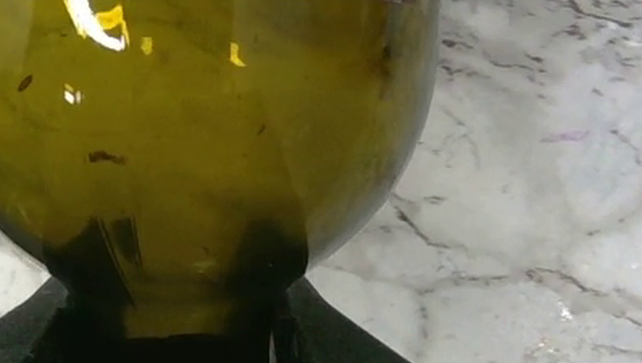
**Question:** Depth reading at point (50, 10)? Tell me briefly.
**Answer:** Roughly 72 mm.

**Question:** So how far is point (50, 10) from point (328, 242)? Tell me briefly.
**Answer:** 49 mm or so.

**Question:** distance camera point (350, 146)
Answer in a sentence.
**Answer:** Point (350, 146) sits about 86 mm away.

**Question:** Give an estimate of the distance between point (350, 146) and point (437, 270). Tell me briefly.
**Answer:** approx 128 mm

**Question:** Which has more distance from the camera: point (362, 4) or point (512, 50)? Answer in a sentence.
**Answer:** I think point (512, 50).

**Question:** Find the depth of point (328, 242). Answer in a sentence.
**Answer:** It's roughly 100 mm from the lens.

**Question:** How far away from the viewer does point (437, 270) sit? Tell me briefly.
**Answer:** Somewhere near 207 mm.

